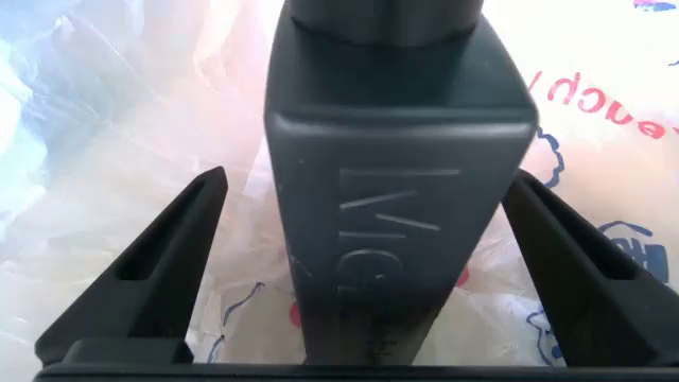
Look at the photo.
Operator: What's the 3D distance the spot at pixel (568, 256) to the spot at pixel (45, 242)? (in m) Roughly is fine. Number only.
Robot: 0.20
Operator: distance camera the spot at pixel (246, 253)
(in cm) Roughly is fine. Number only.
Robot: 13
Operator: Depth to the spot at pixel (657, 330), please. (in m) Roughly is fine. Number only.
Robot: 0.06
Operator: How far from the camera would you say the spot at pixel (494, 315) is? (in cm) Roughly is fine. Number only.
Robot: 12
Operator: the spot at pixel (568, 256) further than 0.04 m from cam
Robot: yes
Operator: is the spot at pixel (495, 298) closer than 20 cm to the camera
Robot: yes
